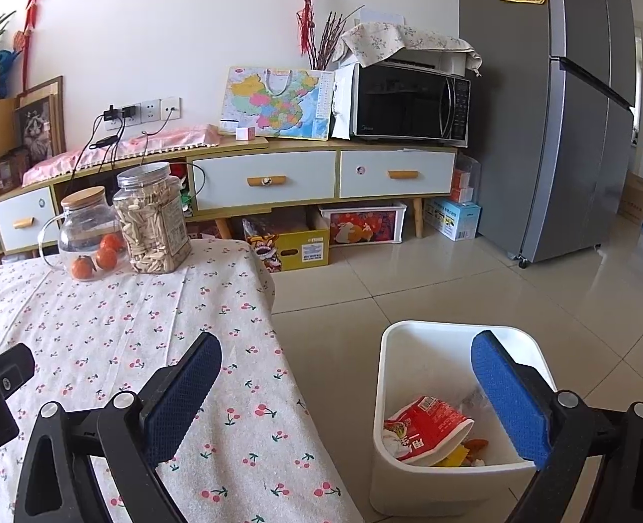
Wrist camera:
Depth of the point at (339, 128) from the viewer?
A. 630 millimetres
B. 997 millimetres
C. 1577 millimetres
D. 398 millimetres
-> B.
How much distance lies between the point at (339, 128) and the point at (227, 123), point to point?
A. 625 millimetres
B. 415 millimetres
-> B.
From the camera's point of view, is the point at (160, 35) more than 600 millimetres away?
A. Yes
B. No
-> A.
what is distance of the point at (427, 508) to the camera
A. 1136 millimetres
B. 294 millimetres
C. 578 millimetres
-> B.
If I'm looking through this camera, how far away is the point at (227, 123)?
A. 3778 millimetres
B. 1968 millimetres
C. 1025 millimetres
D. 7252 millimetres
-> C.
